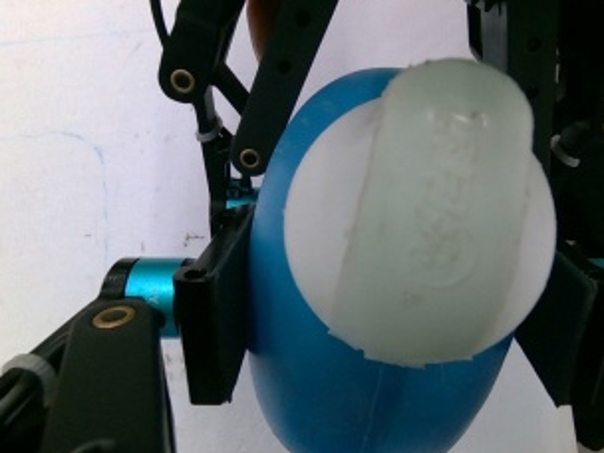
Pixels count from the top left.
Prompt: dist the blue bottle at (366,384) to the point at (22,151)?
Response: around 13.1 in

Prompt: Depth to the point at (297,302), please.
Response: around 3.2 in

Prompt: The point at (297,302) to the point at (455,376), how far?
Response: around 1.3 in

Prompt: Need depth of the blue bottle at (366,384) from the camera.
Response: around 3.1 in

